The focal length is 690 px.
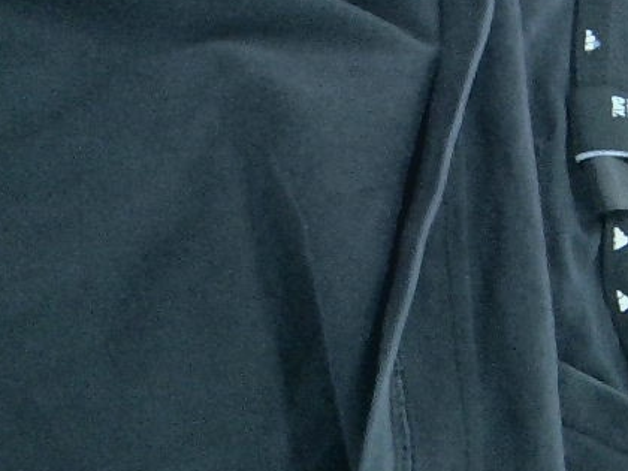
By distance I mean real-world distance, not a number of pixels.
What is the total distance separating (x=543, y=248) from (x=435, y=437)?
53mm

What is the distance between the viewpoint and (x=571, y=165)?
0.191 meters

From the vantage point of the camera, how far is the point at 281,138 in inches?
6.34

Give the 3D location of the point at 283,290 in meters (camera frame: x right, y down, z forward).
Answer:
(-0.007, 0.013, 0.167)

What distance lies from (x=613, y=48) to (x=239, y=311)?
0.435ft

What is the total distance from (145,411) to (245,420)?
0.075 feet

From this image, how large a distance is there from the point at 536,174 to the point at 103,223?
105 millimetres

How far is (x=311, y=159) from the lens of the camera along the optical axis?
16.1cm

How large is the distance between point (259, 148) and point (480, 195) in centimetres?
5.7

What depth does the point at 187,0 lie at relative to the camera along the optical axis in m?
0.162

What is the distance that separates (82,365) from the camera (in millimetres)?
158

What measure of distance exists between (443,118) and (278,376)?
0.073 metres

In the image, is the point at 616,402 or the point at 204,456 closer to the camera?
the point at 204,456

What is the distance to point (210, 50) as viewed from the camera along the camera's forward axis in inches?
6.44

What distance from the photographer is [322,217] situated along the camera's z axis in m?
0.163

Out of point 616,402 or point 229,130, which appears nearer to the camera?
point 229,130

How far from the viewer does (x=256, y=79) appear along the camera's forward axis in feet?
0.531

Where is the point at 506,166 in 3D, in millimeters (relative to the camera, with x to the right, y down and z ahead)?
(48, -17, 170)

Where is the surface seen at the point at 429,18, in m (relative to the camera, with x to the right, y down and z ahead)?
(0.029, -0.055, 0.170)

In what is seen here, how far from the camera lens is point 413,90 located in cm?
16.7
